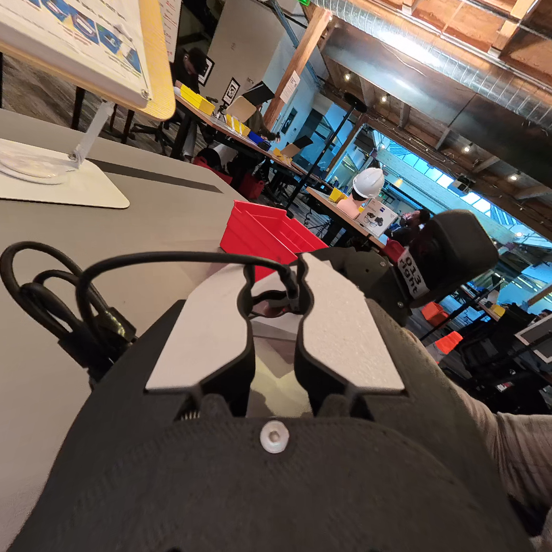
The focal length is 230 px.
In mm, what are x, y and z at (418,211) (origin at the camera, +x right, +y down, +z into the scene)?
(1567, -705, 2542)

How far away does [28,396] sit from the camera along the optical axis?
0.168 m

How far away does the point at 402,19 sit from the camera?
2912mm

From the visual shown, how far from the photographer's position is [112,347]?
0.108 meters

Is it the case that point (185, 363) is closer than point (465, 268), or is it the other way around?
point (185, 363)

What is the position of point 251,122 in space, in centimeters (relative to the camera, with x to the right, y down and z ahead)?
(-32.2, -205.9, 310.9)

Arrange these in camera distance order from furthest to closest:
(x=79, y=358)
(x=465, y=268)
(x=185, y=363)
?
(x=465, y=268) → (x=79, y=358) → (x=185, y=363)

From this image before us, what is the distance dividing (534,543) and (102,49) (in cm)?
71.4

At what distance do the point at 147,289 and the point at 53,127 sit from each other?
48.6 cm

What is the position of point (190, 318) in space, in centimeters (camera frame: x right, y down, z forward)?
(-3.1, 1.5, 8.4)

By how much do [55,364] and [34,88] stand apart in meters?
3.710

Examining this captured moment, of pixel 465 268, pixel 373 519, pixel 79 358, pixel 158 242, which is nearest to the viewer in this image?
pixel 373 519

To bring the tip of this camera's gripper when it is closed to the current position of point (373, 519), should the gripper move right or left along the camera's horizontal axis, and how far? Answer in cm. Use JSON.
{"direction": "right", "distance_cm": 1.6}

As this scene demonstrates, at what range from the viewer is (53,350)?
0.646 feet

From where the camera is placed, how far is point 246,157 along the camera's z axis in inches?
128.20

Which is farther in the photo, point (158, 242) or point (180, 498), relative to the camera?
point (158, 242)

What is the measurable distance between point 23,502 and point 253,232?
37.9 cm

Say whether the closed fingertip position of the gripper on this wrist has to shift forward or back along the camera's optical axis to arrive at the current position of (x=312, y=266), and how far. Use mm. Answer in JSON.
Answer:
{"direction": "back", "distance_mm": 31}

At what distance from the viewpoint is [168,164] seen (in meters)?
0.708

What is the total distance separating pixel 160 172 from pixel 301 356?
2.293 ft

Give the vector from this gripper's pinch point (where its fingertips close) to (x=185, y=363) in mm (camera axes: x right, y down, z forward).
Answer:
(-27, 36, -75)

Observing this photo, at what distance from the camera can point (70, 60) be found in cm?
26.6

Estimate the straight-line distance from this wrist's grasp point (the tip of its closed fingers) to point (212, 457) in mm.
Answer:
108

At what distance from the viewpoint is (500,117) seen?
307.9 cm

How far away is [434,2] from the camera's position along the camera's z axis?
2976 millimetres

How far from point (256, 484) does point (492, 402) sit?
3245mm

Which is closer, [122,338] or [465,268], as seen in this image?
[122,338]
